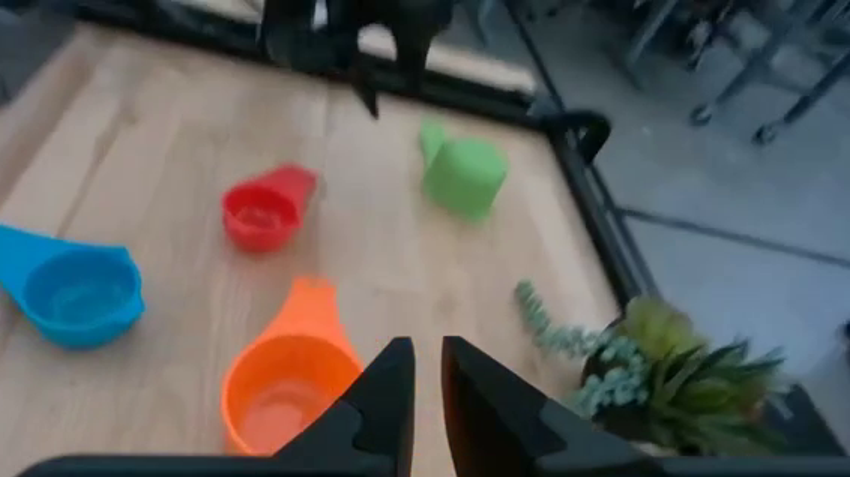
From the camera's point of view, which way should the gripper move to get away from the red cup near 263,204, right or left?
right
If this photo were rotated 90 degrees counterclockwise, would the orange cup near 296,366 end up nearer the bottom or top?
bottom
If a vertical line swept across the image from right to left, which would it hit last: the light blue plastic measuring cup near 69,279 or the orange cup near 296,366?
the light blue plastic measuring cup
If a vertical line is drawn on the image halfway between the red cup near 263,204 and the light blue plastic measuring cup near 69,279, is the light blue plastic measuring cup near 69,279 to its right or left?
left
